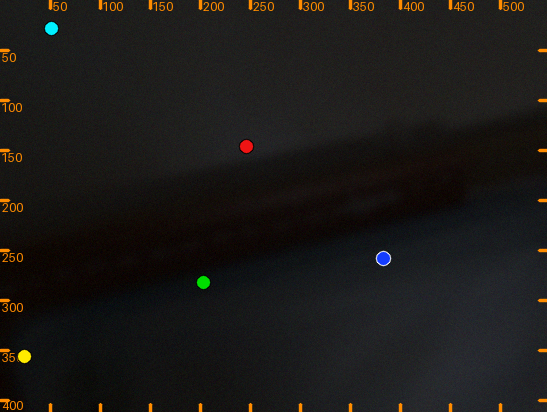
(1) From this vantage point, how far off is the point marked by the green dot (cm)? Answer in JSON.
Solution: {"answer_cm": 7.3}
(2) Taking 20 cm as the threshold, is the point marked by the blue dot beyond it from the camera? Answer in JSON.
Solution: {"answer": false}
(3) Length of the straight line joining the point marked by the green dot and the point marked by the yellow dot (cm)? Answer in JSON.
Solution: {"answer_cm": 1.6}
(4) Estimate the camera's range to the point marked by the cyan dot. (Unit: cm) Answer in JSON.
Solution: {"answer_cm": 6.7}
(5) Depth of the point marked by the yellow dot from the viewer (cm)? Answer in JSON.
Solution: {"answer_cm": 6.8}
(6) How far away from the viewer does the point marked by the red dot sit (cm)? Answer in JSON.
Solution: {"answer_cm": 7.7}
